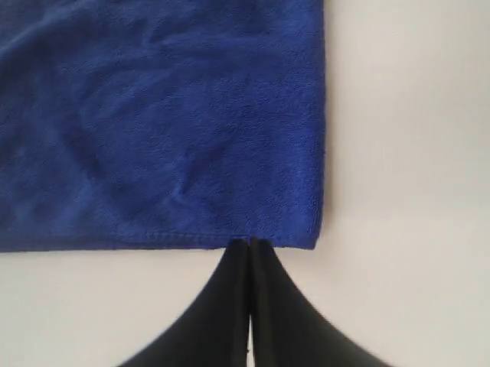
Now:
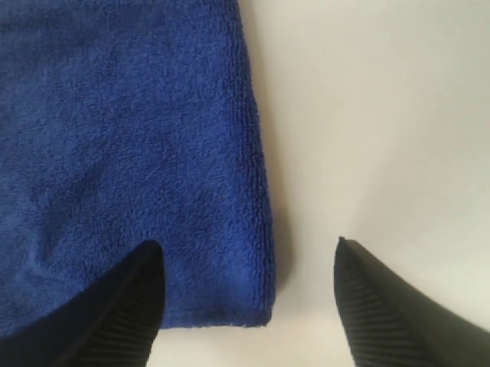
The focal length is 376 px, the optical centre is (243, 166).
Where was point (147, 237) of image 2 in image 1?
[246, 190]
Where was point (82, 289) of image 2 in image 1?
[203, 214]
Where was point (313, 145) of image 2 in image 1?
[355, 153]
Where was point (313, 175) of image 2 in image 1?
[352, 171]
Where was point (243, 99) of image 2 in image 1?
[319, 117]
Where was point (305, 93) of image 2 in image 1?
[355, 121]
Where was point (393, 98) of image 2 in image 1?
[408, 133]
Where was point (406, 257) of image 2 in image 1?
[401, 229]
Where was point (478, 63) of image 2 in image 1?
[461, 121]
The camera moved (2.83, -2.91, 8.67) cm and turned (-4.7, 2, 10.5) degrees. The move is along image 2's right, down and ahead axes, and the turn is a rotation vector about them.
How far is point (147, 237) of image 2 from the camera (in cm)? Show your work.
In image 1: (246, 190)
Lens distortion: small
With the camera's turn undone = (246, 190) rotated by (4.7, -2, -10.5) degrees = (234, 160)
Parallax in x = 234 - 147 = 87 px
Pixels from centre = 234 - 243 = -9 px
Depth = (focal length * move right - pixels from centre * move ahead) / parallax = (376 * 2.83 - (-9) * 8.67) / 87 = (1064.08 - (-78.03)) / 87 = 1142.11 / 87 = 13.1 cm
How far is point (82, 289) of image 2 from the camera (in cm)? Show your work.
In image 1: (203, 214)
Lens distortion: small
With the camera's turn undone = (203, 214) rotated by (4.7, -2, -10.5) degrees = (197, 191)
Parallax in x = 197 - 82 = 115 px
Pixels from centre = 197 - 243 = -46 px
Depth = (focal length * move right - pixels from centre * move ahead) / parallax = (376 * 2.83 - (-46) * 8.67) / 115 = (1064.08 - (-398.82)) / 115 = 1462.9 / 115 = 12.7 cm
